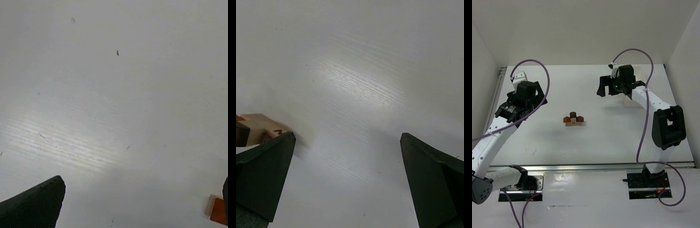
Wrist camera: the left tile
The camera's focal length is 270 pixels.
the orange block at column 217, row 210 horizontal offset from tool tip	3.4 in to the right
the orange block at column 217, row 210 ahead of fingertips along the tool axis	3.0 in
